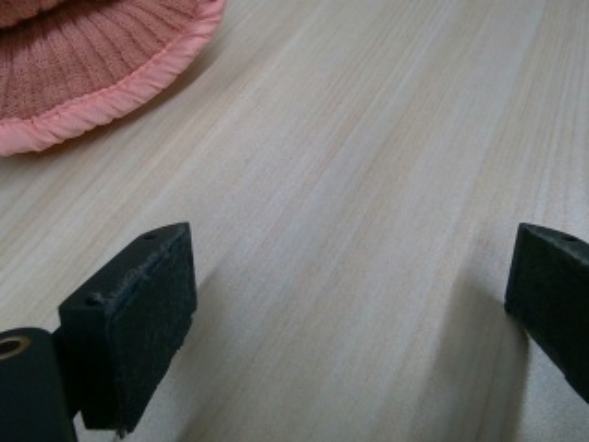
- depth reading for the point at x=490, y=43: 5.8 inches
- measured distance the point at x=295, y=157 to the point at x=426, y=420: 3.2 inches
- distance camera to the point at x=426, y=420: 3.5 inches
- the point at x=359, y=207 distance to camera: 4.6 inches
- distant one of the point at x=345, y=83, the point at x=181, y=291: the point at x=345, y=83
- the point at x=153, y=197 distance to camera: 4.7 inches
- the point at x=295, y=157 range from camera: 4.9 inches
